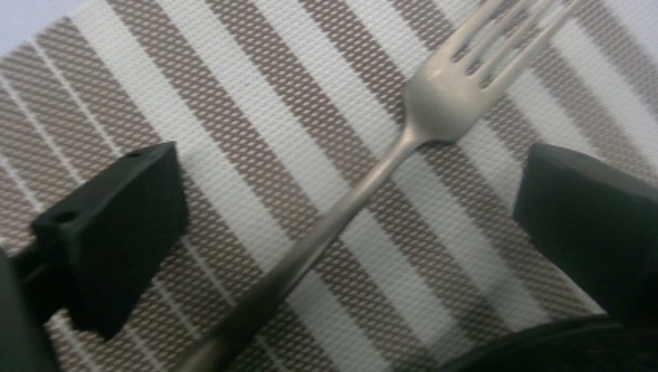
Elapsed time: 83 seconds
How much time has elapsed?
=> 83 seconds have elapsed.
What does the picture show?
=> A metal fork lies diagonally on a brown-and-white striped placemat, with dark gripper fingers on either side.
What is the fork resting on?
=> A striped woven placemat
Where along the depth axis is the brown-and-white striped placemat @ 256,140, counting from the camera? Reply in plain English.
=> The estimated depth of the brown-and-white striped placemat @ 256,140 from the camera is 9.8 cm.
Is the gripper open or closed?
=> Open
